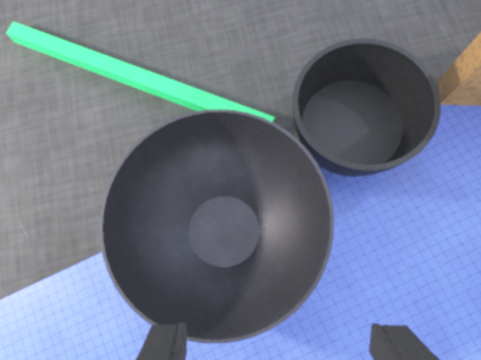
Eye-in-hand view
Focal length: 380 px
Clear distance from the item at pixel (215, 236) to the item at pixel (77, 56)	1.3 inches
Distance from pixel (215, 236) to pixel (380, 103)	7.5 inches
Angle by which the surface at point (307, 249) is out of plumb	29°
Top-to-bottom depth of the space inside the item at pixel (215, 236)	2.9 inches
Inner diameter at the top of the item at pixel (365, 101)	4.0 inches
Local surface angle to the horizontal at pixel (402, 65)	83°
